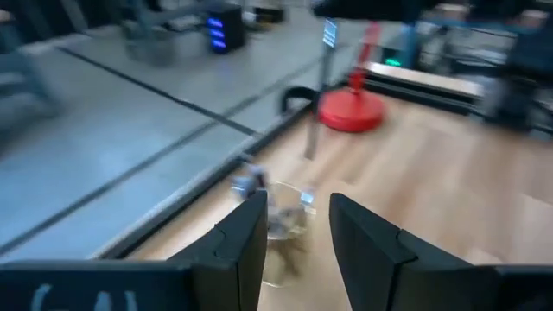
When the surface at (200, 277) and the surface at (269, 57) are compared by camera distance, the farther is the surface at (269, 57).
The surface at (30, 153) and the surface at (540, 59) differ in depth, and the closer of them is the surface at (540, 59).
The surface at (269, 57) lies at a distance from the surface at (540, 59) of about 314 centimeters.
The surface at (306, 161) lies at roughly 52 centimeters from the camera.
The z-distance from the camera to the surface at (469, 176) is 47 centimeters.
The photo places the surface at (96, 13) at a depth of 412 centimeters.
